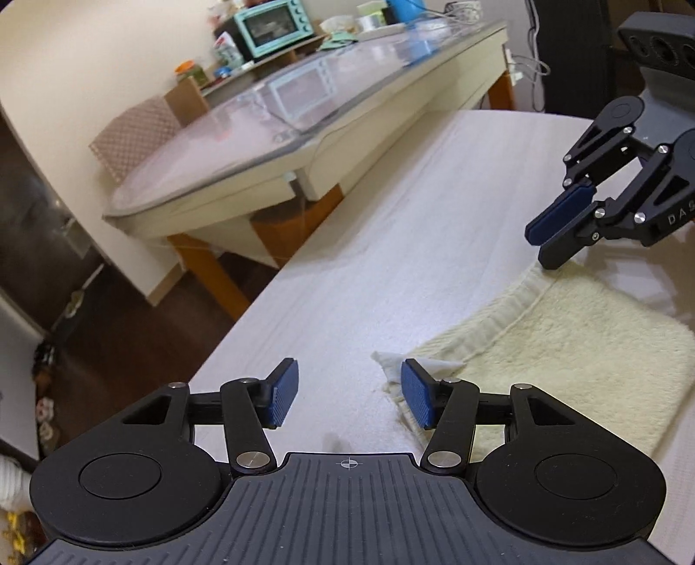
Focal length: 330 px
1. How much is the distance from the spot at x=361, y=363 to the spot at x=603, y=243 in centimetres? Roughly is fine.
About 21 centimetres apart.
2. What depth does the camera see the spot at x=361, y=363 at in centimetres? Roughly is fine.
Looks like 21 centimetres.
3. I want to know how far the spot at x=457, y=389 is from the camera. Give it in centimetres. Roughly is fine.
The spot at x=457, y=389 sits about 10 centimetres away.
